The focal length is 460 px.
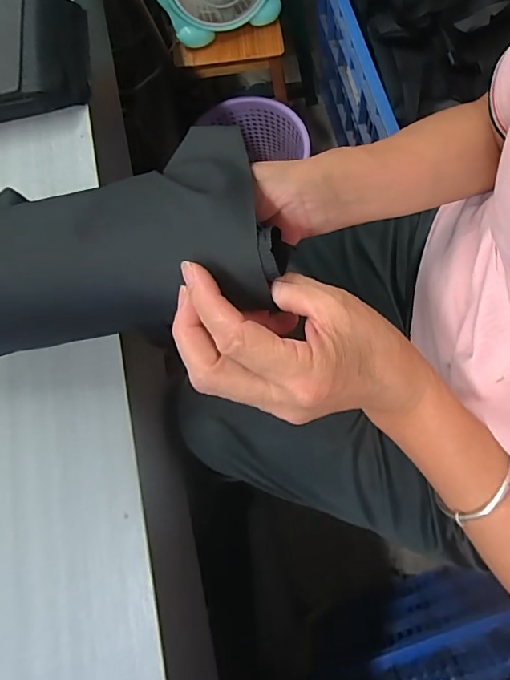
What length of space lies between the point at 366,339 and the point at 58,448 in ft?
0.947

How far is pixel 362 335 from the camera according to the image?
25.0 cm

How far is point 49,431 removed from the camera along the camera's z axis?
1.408 feet

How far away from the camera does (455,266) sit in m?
0.377

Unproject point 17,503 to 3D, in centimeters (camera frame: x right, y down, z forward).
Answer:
(-17.6, 11.1, 42.6)

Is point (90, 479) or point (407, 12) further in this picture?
point (407, 12)

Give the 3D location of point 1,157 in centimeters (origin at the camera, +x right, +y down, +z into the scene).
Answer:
(-25.8, -19.8, 48.0)

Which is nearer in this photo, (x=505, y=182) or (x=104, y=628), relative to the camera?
(x=505, y=182)

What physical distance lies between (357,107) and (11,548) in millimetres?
898

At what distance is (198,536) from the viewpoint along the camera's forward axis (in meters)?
1.109

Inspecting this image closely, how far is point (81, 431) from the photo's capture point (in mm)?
427

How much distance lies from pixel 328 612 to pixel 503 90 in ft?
3.174

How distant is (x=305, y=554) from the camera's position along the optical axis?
42.77 inches

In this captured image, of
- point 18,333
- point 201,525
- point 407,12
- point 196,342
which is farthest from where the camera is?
point 201,525

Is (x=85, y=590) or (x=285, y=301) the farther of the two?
(x=85, y=590)

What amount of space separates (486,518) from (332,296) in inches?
6.48

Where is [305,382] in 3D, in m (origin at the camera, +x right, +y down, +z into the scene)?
(0.027, 0.016, 0.228)

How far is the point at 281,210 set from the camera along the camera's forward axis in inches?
11.26

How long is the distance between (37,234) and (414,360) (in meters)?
0.245

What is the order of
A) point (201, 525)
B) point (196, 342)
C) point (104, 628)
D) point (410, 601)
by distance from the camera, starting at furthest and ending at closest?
1. point (201, 525)
2. point (410, 601)
3. point (104, 628)
4. point (196, 342)

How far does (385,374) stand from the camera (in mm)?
254

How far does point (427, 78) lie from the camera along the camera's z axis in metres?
0.667

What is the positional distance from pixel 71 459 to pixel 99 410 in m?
0.039
